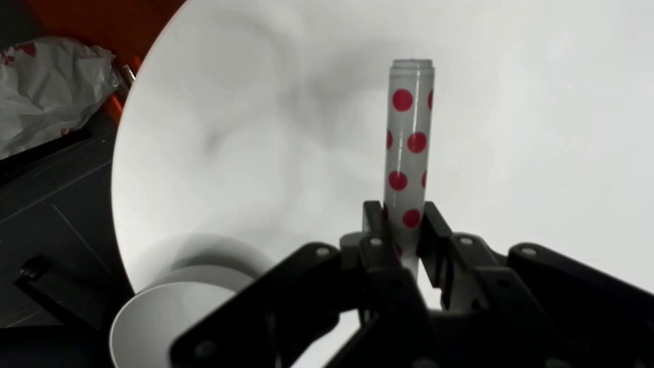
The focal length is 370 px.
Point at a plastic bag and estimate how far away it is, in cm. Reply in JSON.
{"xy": [50, 97], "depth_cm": 86.4}
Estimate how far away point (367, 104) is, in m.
0.334
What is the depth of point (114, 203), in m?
0.371
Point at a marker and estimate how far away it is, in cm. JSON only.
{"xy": [407, 153], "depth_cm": 13.8}
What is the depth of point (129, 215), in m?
0.376
